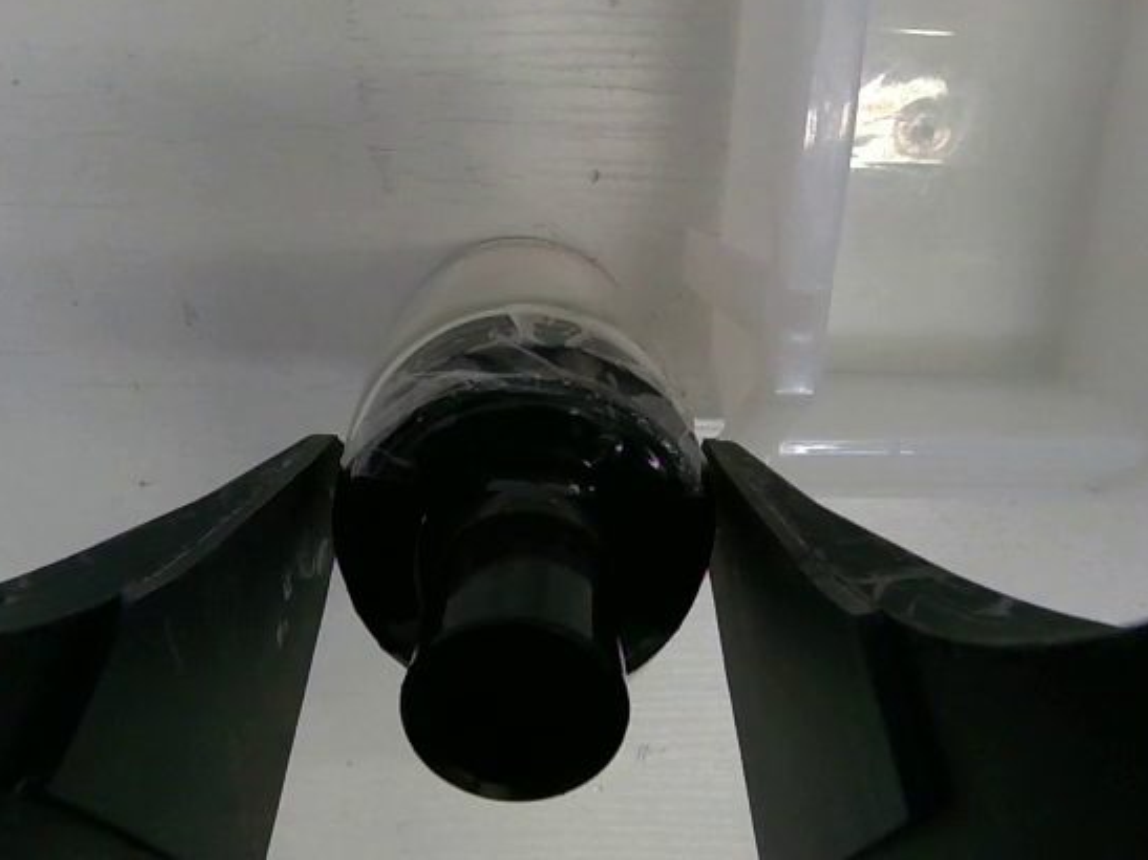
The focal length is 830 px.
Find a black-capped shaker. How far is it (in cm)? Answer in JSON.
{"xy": [519, 577], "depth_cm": 9.1}
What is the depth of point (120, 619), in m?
0.075
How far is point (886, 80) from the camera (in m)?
0.208
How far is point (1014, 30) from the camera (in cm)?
20.5
